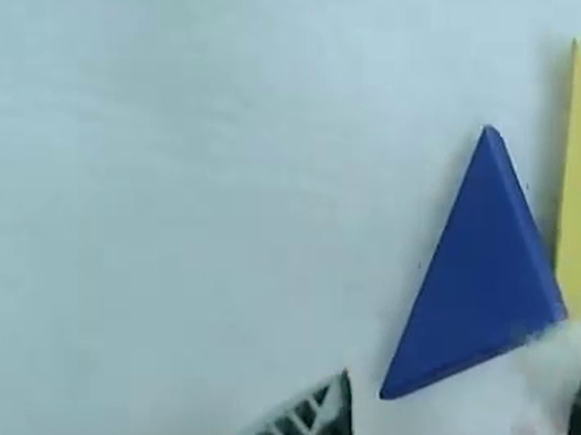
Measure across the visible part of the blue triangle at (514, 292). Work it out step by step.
Real size ~ 3.4 cm
Edge pixels: (431, 260), (565, 312)
Size in the image = sqrt((565 - 431)**2 + (312 - 260)**2) = 144 px
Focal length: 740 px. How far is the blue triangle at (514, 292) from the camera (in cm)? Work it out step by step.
Distance from the camera = focal length * real size / size in the image = 740 * 3.4 / 144 = 17.5 cm
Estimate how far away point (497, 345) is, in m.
0.168
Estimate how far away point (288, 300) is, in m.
0.189
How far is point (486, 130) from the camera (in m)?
0.175
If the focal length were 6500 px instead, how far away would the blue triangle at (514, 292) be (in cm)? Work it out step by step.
Distance from the camera = focal length * real size / size in the image = 6500 * 3.4 / 144 = 153.5 cm
